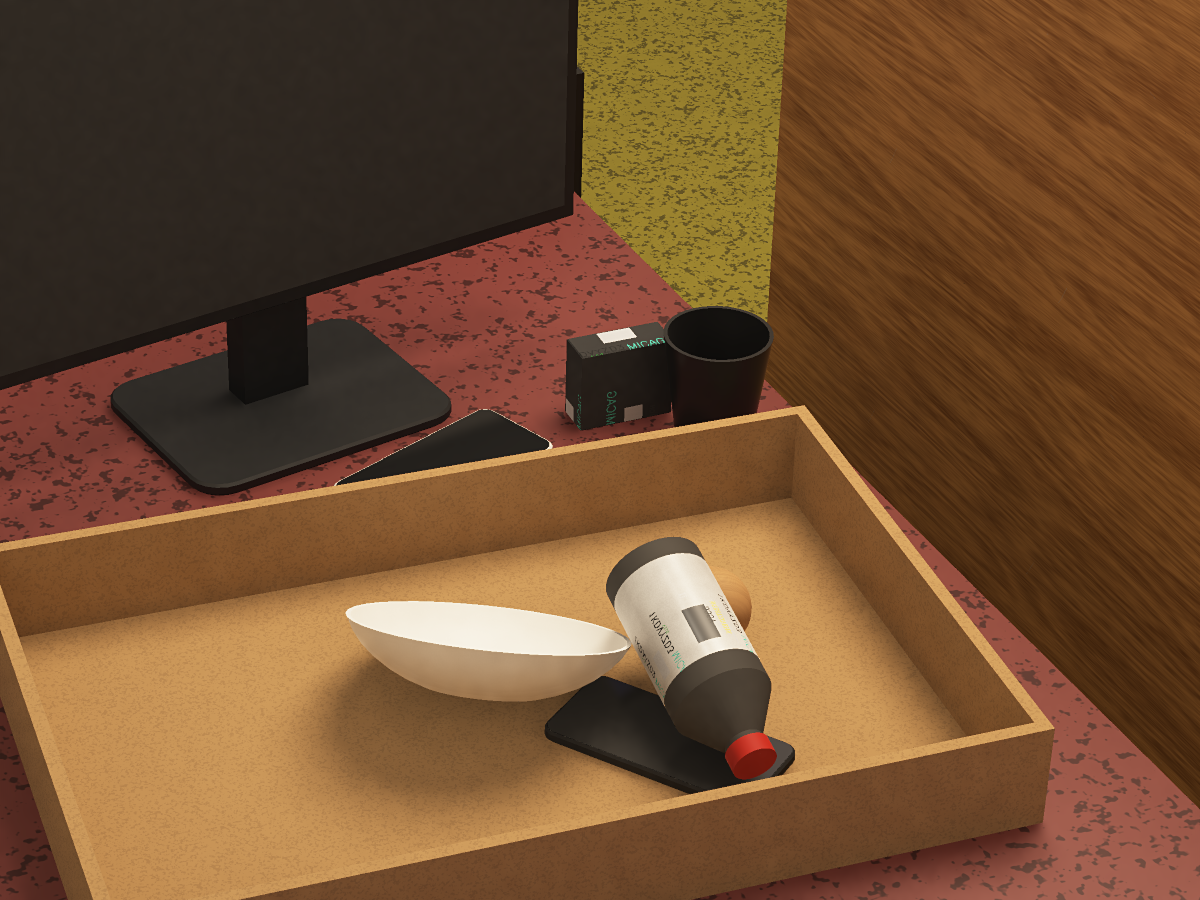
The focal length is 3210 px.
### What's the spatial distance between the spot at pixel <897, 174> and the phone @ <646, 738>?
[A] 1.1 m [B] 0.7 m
[B] 0.7 m

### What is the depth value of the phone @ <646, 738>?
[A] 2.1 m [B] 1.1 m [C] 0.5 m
[A] 2.1 m

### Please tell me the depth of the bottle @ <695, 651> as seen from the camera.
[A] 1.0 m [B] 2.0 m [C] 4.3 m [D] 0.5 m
[B] 2.0 m

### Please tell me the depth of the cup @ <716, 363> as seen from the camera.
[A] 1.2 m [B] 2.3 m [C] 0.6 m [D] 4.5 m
[B] 2.3 m

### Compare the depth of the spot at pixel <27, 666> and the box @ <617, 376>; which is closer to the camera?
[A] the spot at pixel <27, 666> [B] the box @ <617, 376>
[A] the spot at pixel <27, 666>

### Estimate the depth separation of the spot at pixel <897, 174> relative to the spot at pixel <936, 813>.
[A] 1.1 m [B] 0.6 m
[B] 0.6 m

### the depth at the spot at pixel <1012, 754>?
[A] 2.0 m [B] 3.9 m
[A] 2.0 m

